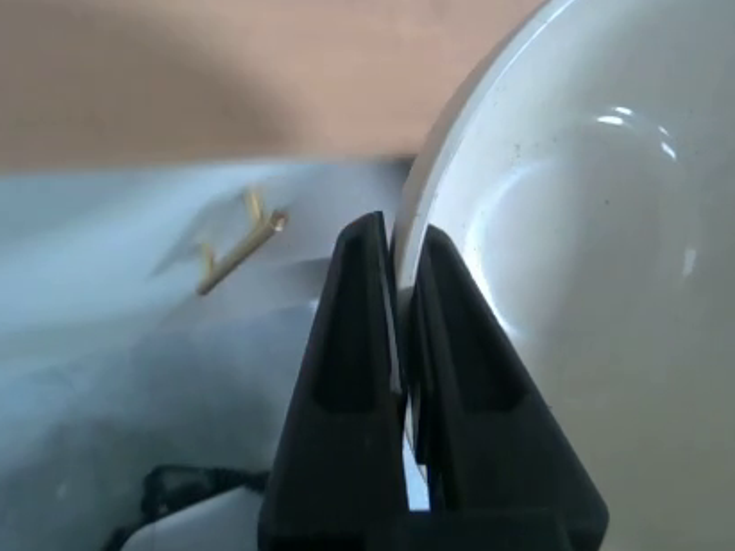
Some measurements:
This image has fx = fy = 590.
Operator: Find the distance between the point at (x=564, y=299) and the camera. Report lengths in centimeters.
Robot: 16.2
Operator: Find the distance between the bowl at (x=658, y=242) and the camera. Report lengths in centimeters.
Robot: 16.3
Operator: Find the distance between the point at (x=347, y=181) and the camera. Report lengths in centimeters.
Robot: 33.7
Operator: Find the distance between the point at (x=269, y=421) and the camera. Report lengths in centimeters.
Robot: 101.2
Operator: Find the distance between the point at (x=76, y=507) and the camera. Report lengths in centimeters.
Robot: 81.9
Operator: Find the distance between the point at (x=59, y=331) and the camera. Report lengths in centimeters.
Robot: 54.9
